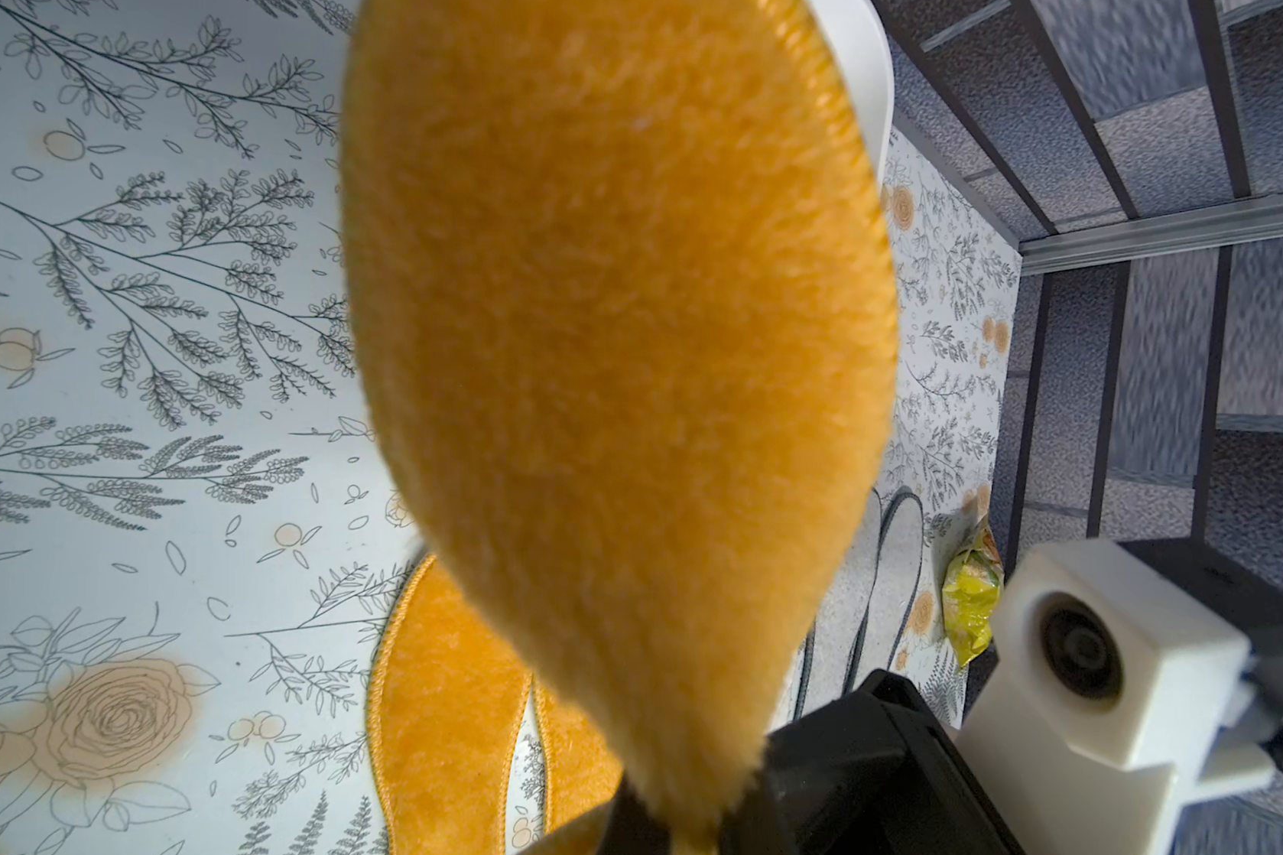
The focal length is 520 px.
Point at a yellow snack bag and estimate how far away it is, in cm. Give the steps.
Position in the image: (976, 570)
Opposite edges: (958, 658), (985, 517)
Apparent size = sqrt((985 - 958)^2 + (658 - 517)^2) = 144 px
True size: about 15.4 cm
Distance = focal length * true size / apparent size = 520 * 15.4 / 144 = 55.6 cm
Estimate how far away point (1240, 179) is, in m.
0.541
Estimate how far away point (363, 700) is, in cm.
24.3
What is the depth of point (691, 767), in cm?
7.2
